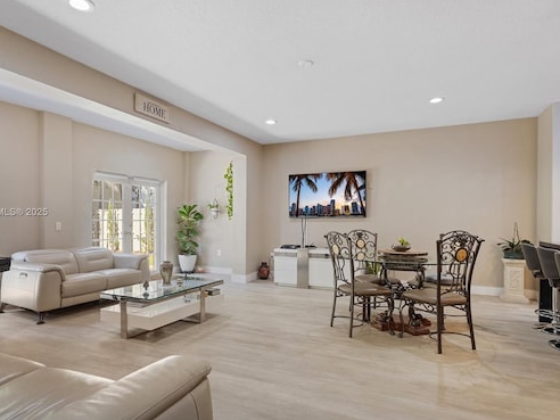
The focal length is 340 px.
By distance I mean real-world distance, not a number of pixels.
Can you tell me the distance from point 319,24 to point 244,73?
1.11 meters

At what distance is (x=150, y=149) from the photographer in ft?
21.9

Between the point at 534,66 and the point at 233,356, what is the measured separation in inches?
155

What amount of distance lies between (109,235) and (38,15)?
14.1ft

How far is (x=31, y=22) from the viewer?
249 cm

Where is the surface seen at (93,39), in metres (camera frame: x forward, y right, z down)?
(2.77, -1.53, -1.40)

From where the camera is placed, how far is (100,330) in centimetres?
353

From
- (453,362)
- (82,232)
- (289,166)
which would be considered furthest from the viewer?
(289,166)

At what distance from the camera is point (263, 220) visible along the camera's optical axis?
686cm

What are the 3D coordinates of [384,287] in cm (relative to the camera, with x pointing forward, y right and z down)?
(364, 108, 81)

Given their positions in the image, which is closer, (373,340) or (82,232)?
(373,340)

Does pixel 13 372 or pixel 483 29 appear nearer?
pixel 13 372

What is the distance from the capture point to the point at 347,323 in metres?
3.87

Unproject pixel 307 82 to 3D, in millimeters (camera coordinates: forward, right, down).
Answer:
(3787, 298, -1396)

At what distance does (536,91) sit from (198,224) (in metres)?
6.08

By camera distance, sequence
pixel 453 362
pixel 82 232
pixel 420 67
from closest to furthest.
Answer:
pixel 453 362 < pixel 420 67 < pixel 82 232

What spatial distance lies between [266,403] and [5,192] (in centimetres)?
434

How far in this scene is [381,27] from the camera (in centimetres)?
271

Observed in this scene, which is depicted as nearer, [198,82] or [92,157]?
[198,82]

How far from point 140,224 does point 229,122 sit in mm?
2976

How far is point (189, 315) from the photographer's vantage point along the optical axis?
3781mm

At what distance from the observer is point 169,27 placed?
265 cm

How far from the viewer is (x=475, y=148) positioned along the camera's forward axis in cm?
551
